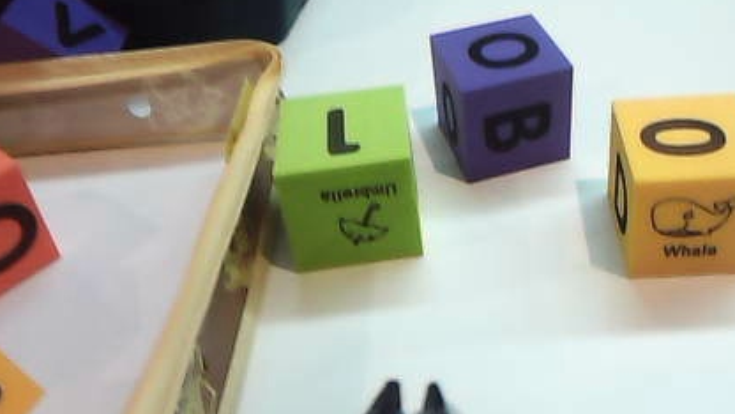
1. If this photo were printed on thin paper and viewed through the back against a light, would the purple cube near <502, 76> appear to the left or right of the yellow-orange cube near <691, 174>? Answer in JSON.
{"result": "right"}
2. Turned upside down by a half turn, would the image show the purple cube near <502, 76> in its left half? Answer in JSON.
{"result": "yes"}
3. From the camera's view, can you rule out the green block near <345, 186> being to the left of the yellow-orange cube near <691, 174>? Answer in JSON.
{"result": "no"}
